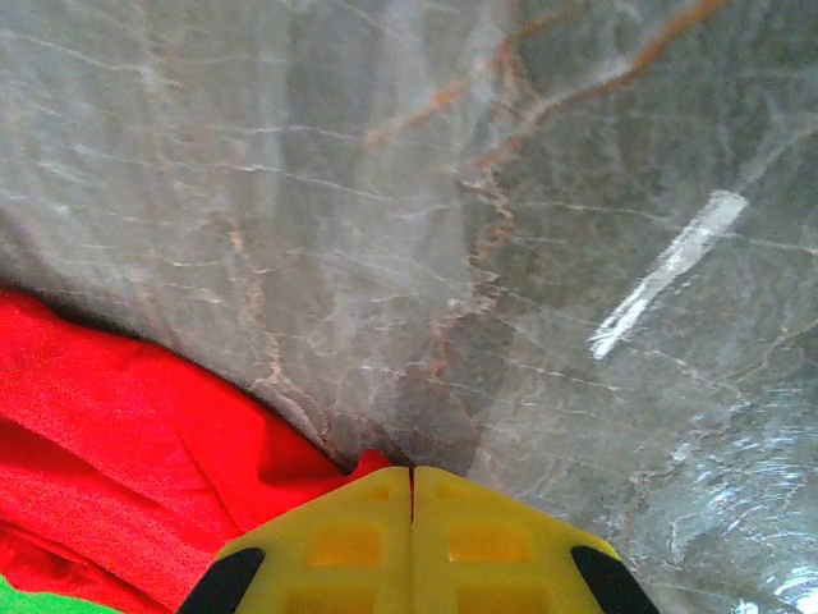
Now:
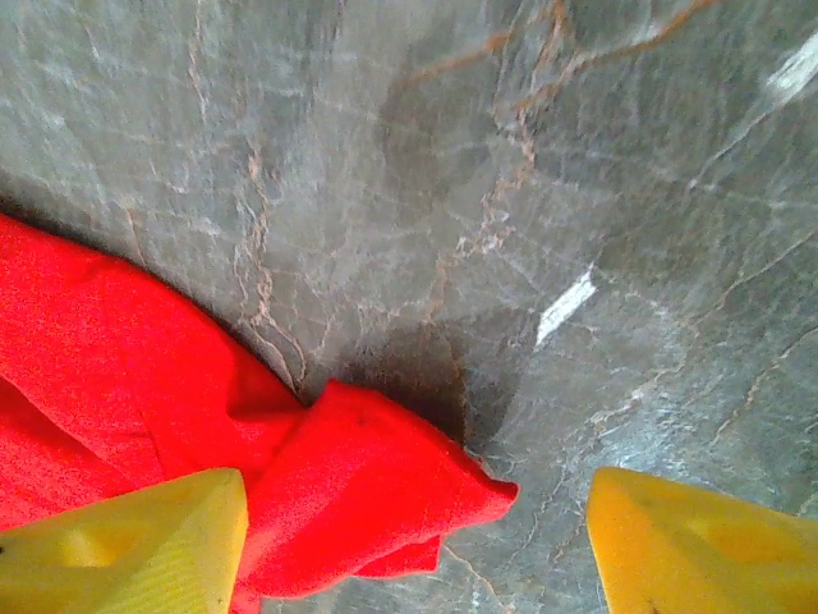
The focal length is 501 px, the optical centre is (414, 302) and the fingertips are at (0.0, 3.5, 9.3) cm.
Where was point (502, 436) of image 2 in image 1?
[536, 491]
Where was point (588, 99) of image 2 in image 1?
[560, 148]
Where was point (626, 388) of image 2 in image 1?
[665, 448]
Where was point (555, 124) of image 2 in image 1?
[527, 178]
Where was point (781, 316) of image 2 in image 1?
out of view
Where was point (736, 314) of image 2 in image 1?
[787, 372]
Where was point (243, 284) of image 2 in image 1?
[252, 347]
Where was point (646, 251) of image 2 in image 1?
[660, 307]
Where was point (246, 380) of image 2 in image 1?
[271, 441]
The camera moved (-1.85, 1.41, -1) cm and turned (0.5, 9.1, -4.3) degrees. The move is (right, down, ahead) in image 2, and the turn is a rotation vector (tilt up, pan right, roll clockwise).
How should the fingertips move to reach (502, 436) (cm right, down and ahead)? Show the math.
Match in image 1: (536, 491)
Lens distortion: small
With the camera's turn undone = (536, 491) rotated by (-0.5, -9.1, 4.3) degrees = (440, 497)
Parallax in x = 440 - 502 = -62 px
Pixels from centre = 440 - 414 = 26 px
Depth = (focal length * move right - pixels from centre * move ahead) / parallax = (501 * (-1.85) - 26 * (-1)) / (-62) = (-926.85 - (-26)) / (-62) = -900.85 / (-62) = 14.5 cm
Right of the camera = (x - centre x) * depth / focal length = (502 - 414) * 14.5 / 501 = 2.5 cm
Down from the camera = (y - centre y) * depth / focal length = (436 - 302) * 14.5 / 501 = 3.9 cm
Offset = (right, down, depth) - fingertips = (2.5, 3.9, 14.5) - (0.0, 3.5, 9.3) = (2.5, 0.4, 5.2) cm
If I closed now, would that point be between the fingertips? no
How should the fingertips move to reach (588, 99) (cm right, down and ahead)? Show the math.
Match in image 1: (560, 148)
Lens distortion: small
With the camera's turn undone = (560, 148) rotated by (-0.5, -9.1, 4.3) degrees = (487, 166)
Parallax in x = 487 - 588 = -101 px
Pixels from centre = 487 - 414 = 73 px
Depth = (focal length * move right - pixels from centre * move ahead) / parallax = (501 * (-1.85) - 73 * (-1)) / (-101) = (-926.85 - (-73)) / (-101) = -853.85 / (-101) = 8.5 cm
Right of the camera = (x - centre x) * depth / focal length = (588 - 414) * 8.5 / 501 = 3.0 cm
Down from the camera = (y - centre y) * depth / focal length = (99 - 302) * 8.5 / 501 = -3.4 cm
Offset = (right, down, depth) - fingertips = (3.0, -3.4, 8.5) - (0.0, 3.5, 9.3) = (3.0, -6.9, -0.8) cm
If I closed now, would that point be between the fingertips? no
